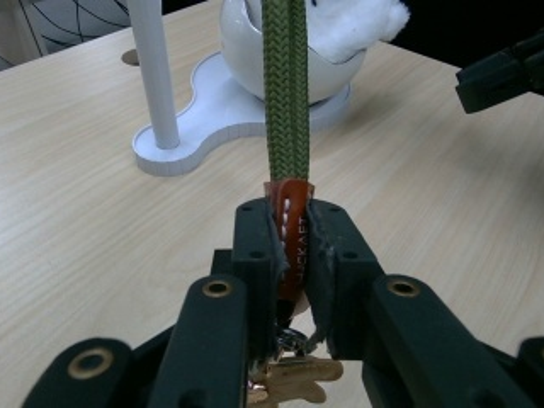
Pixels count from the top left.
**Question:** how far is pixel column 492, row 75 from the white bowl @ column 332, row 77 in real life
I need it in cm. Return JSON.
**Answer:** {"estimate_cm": 11.3}

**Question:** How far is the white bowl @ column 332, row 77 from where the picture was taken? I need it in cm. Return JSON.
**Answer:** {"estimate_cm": 30.4}

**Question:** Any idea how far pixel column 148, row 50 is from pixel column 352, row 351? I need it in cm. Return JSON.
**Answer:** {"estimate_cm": 22.8}

